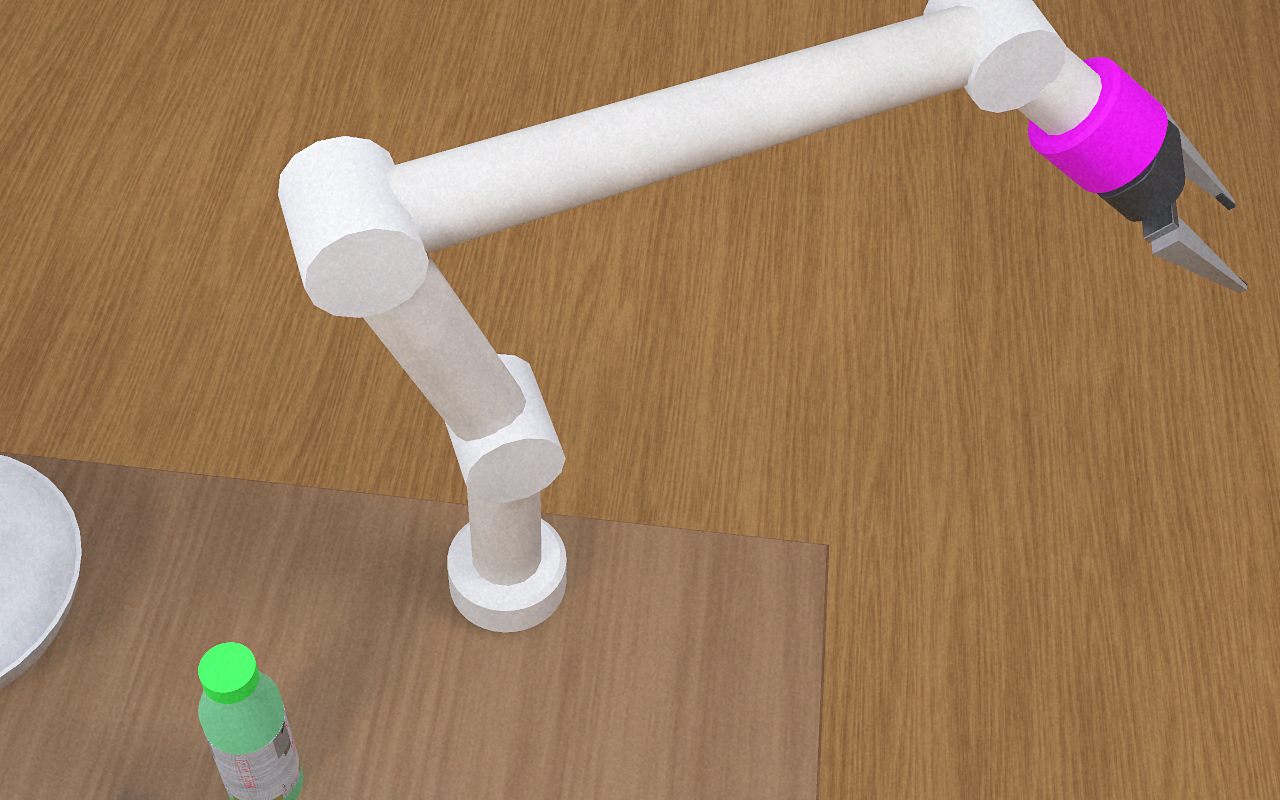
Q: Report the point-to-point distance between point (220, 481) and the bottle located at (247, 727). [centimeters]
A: 27.1 centimetres
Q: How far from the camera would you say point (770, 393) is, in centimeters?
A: 218.7 centimetres
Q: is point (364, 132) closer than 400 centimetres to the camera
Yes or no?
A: yes
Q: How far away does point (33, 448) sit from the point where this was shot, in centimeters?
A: 208.1 centimetres
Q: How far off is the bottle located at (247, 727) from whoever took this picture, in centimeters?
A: 87.1 centimetres
